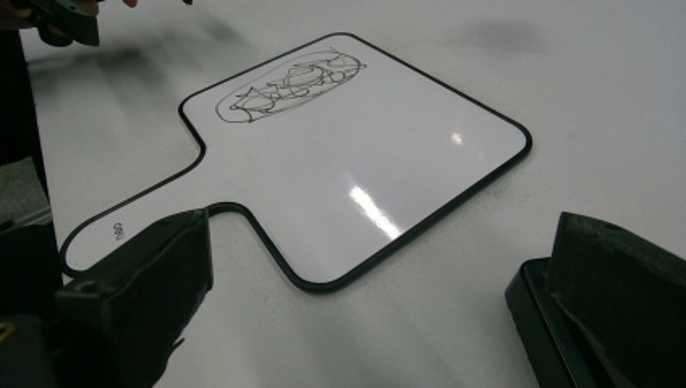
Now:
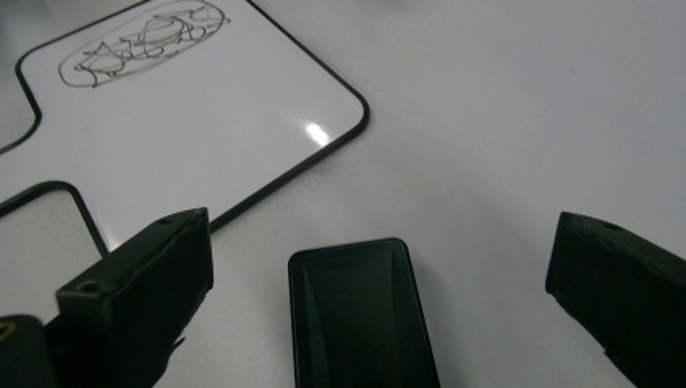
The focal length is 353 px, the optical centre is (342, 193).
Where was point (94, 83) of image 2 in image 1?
[249, 119]
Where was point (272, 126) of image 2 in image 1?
[433, 152]
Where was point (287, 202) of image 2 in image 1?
[466, 223]
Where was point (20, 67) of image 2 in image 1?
[182, 108]
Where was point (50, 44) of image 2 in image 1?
[206, 91]
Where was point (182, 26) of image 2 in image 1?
[322, 72]
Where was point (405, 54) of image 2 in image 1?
[547, 87]
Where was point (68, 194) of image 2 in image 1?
[238, 215]
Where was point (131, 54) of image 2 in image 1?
[279, 95]
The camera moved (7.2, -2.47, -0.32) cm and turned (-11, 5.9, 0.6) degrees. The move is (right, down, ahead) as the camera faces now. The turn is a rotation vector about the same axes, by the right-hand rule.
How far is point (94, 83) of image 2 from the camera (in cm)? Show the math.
In image 1: (249, 119)
Lens distortion: small
Without the rotation = (249, 119) rotated by (11, -5.9, -0.6) degrees = (200, 42)
Disparity in x = 200 − 94 = 106 px
Pixels from centre = 200 − 342 = -142 px
Depth = (focal length × move right − pixels from centre × move ahead) ÷ disparity = (353 × 7.2 − (-142) × (-0.32)) ÷ 106 = (2541.6 − 45.44) ÷ 106 = 2496.16 ÷ 106 = 23.5 cm
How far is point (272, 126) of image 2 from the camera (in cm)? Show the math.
In image 1: (433, 152)
Lens distortion: small
Without the rotation = (433, 152) rotated by (11, -5.9, -0.6) degrees = (397, 82)
Disparity in x = 397 − 272 = 125 px
Pixels from centre = 397 − 342 = 55 px
Depth = (focal length × move right − pixels from centre × move ahead) ÷ disparity = (353 × 7.2 − 55 × (-0.32)) ÷ 125 = (2541.6 − (-17.6)) ÷ 125 = 2559.2 ÷ 125 = 20.5 cm
